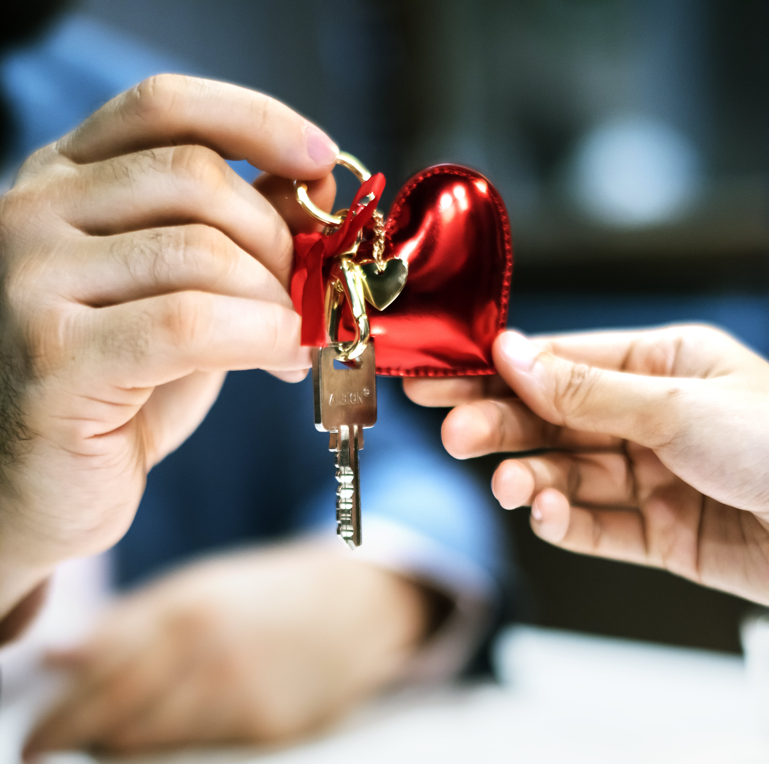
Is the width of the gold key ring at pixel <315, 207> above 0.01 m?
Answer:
Yes.
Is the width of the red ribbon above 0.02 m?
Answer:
No.
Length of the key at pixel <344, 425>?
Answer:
It's 0.055 m long.
